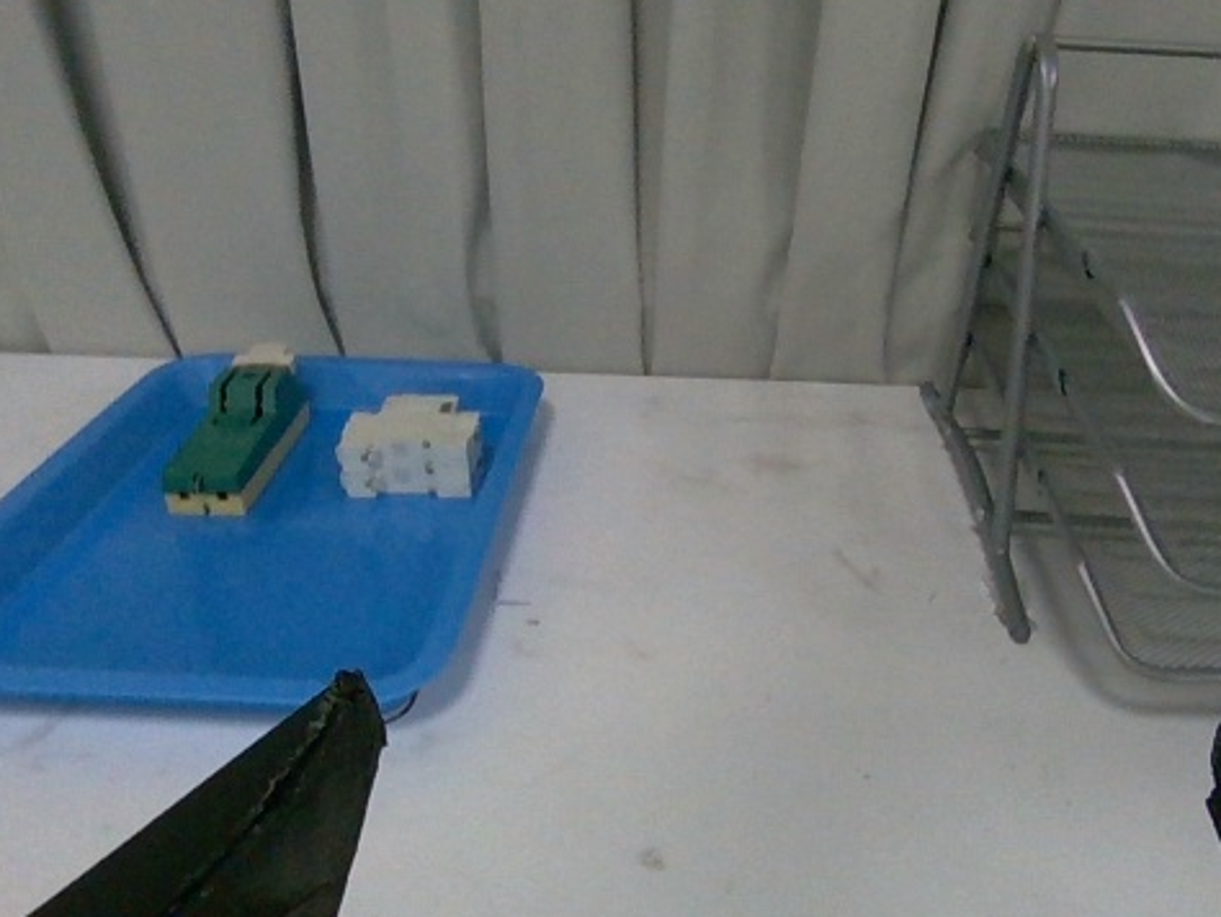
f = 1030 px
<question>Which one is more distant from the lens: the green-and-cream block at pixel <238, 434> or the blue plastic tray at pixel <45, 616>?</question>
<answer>green-and-cream block</answer>
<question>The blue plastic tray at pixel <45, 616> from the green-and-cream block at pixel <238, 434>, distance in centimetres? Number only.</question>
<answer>15</answer>
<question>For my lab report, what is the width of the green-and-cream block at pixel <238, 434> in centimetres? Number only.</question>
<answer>5</answer>
